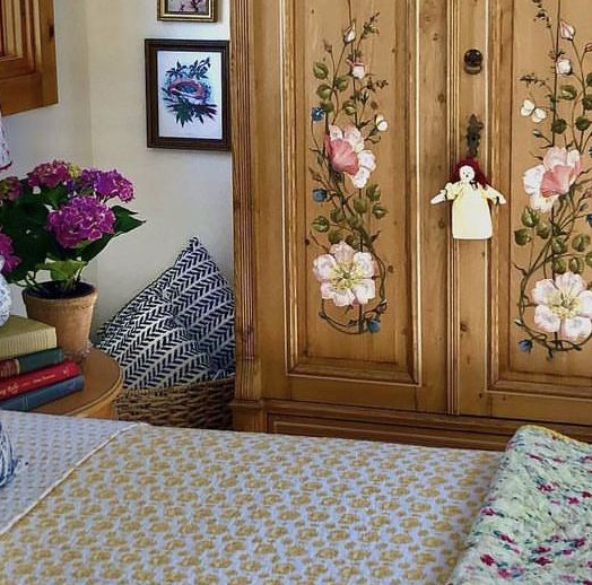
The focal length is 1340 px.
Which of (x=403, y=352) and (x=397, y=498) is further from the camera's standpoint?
(x=403, y=352)

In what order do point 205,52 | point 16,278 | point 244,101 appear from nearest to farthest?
point 16,278, point 244,101, point 205,52

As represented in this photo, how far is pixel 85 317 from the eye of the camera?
9.25ft

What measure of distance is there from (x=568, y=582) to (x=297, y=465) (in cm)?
51

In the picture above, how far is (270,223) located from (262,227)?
0.02 meters

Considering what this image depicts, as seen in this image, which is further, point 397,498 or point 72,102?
point 72,102

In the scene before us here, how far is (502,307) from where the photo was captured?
10.5 ft

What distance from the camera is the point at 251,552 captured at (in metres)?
1.72

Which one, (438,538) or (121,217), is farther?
(121,217)

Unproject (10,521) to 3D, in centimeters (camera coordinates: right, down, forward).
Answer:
(-38, 30, 181)

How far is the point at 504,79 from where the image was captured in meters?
3.07

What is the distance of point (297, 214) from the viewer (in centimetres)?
329

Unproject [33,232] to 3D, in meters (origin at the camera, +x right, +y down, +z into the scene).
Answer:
(-0.54, -0.12, 2.76)

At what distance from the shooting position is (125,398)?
3.63 metres

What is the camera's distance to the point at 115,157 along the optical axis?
410 centimetres

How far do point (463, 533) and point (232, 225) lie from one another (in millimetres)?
2161

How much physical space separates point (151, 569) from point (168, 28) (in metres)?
2.54

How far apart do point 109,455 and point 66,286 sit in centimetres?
84

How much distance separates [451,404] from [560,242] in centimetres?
48

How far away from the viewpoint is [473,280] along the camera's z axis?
3200 millimetres

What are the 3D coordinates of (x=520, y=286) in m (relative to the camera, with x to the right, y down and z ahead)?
(0.52, -0.02, 3.18)

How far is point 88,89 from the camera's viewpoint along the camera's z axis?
406cm

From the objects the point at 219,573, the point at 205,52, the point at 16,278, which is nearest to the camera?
the point at 219,573
